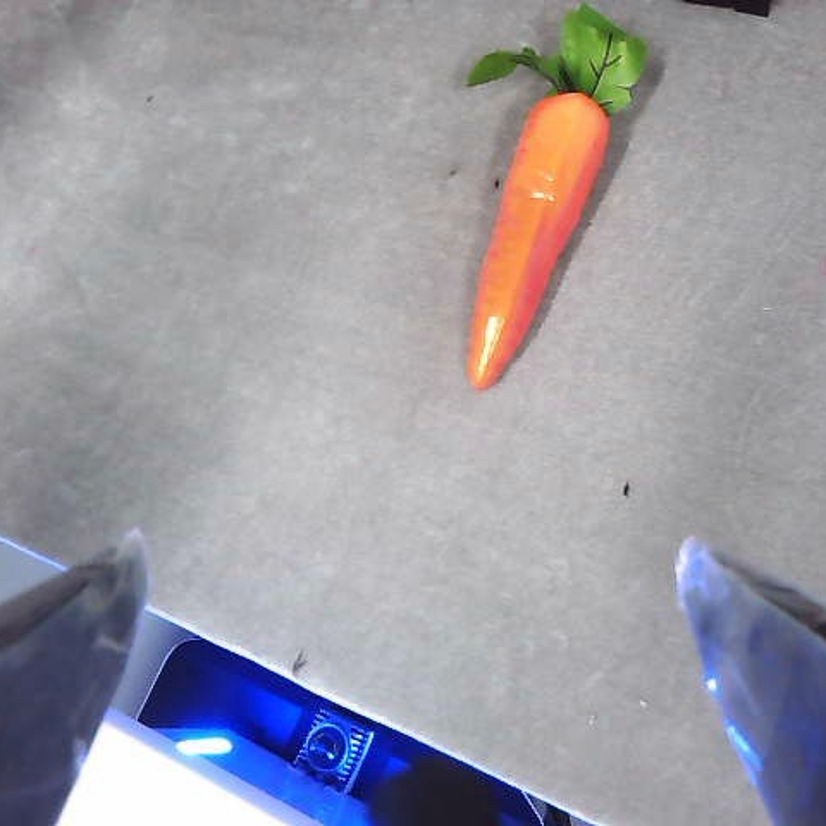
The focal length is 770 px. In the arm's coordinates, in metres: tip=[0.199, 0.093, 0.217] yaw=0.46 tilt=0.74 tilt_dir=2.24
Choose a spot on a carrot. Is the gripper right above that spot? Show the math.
Carrot: at (537, 214)
Spot straight below the gripper: (506, 640)
Offset right in the image: about 0.022 m
Offset up in the image: about 0.180 m
Image right, in the arm's axes = (cos(yaw), sin(yaw)) = (cos(0.46), sin(0.46)) = (0.896, 0.444)
Image up, in the arm's axes = (-sin(yaw), cos(yaw)) = (-0.444, 0.896)
Move = offset right * image right + offset up * image up = 0.022 * (0.896, 0.444) + 0.180 * (-0.444, 0.896) = (-0.060, 0.171) m
New position = tip + move = (0.199, 0.093) + (-0.060, 0.171) = (0.139, 0.264) m
Length of the move = sqrt((-0.060)^2 + 0.171^2) = 0.181 m
Lined up (within 0.02 m)? 0.181 >= 0.02, so no
